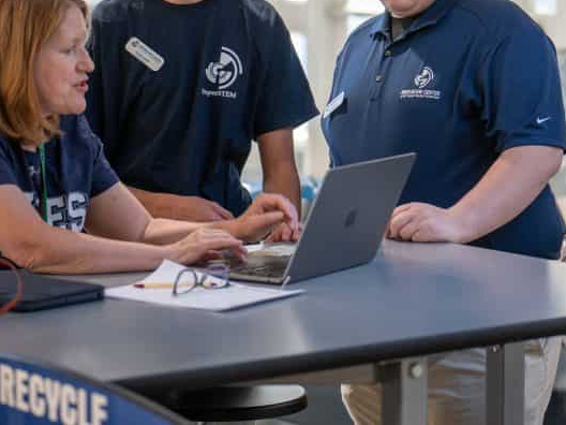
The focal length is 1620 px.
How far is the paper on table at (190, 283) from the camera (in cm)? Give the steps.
Opposite edges: (105, 294), (301, 291)
Actual size ≈ 32.4 cm
Apparent size = √((301 − 105)² + (294 − 291)²) = 196 px
Depth = focal length × actual size / apparent size = 1620 × 32.4 / 196 = 267.8 cm
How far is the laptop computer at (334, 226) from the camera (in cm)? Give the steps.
Opposite edges: (272, 284), (413, 153)
Actual size ≈ 33.9 cm
Apparent size = √((413 − 272)² + (284 − 153)²) = 192 px
Depth = focal length × actual size / apparent size = 1620 × 33.9 / 192 = 286.0 cm
